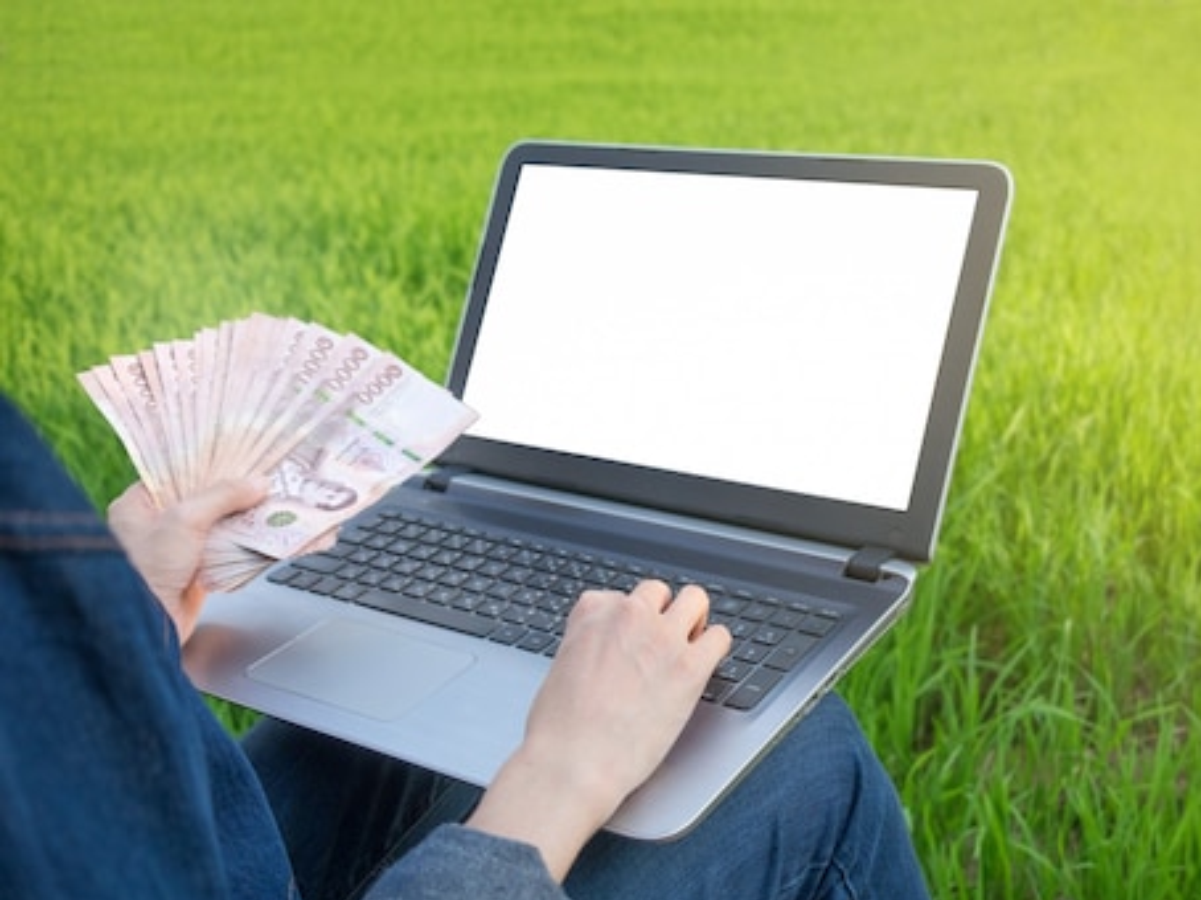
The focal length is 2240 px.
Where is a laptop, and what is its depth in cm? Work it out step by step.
Location: (654, 451)
Edge pixels: (297, 721), (1003, 173)
Size in pixels = √((1003 − 297)² + (721 − 173)²) = 894 px
True size ≈ 55.2 cm
Depth = focal length × true size ÷ size in pixels = 2240 × 55.2 ÷ 894 = 138.3 cm
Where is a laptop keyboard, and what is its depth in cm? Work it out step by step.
Location: (540, 596)
Edge pixels: (276, 570), (816, 644)
Size in pixels = √((816 − 276)² + (644 − 570)²) = 545 px
True size ≈ 32.9 cm
Depth = focal length × true size ÷ size in pixels = 2240 × 32.9 ÷ 545 = 135.2 cm
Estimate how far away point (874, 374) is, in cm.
136.2
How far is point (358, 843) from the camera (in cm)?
123.2
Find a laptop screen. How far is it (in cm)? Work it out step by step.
Location: (723, 318)
Edge pixels: (469, 313), (977, 324)
Size in pixels = √((977 − 469)² + (324 − 313)²) = 508 px
True size ≈ 32.4 cm
Depth = focal length × true size ÷ size in pixels = 2240 × 32.4 ÷ 508 = 142.9 cm
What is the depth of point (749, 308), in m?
1.42
